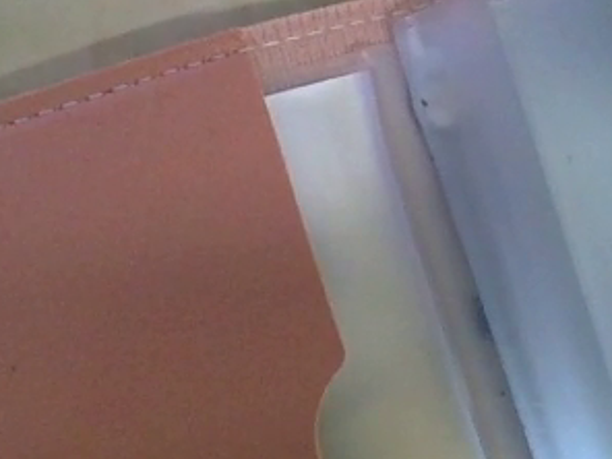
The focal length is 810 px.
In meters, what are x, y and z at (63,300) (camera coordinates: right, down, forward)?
(-0.030, 0.009, 0.103)

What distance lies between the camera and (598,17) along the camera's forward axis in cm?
10.5

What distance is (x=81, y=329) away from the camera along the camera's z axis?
10.3 cm

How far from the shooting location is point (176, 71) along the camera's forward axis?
10.4cm

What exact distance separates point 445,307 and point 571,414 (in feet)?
0.07

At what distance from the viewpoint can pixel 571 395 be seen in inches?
4.17

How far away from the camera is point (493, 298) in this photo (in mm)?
107

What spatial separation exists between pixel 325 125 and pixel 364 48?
11mm

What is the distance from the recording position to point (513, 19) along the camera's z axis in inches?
4.12

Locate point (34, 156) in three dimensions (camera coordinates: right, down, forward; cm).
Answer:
(-3.3, -0.9, 10.3)

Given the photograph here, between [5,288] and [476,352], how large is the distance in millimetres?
60

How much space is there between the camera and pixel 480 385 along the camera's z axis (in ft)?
0.35

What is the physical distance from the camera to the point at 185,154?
0.342ft

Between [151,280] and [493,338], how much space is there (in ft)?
0.15

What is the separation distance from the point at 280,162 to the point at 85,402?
0.04 m

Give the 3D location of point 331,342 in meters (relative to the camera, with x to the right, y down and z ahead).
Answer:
(0.003, 0.015, 0.105)

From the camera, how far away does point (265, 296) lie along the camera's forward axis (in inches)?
4.12
